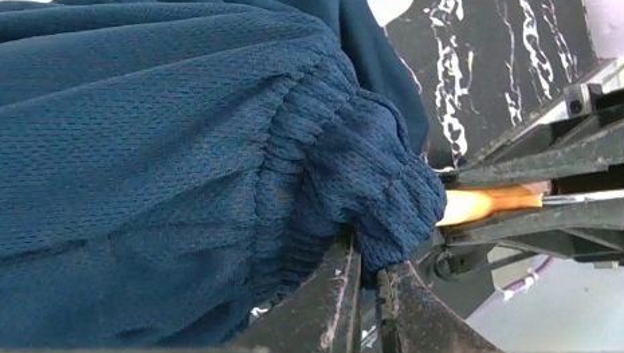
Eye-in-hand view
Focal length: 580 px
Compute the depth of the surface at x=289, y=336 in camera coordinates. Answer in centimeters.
7.9 centimeters.
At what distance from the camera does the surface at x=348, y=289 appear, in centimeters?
9.8 centimeters.
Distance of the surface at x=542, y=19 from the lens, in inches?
23.8 inches.
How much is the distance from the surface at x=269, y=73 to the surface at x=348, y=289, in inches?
2.2 inches.
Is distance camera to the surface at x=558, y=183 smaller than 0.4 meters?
Yes.
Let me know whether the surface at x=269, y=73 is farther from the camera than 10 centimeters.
Yes.
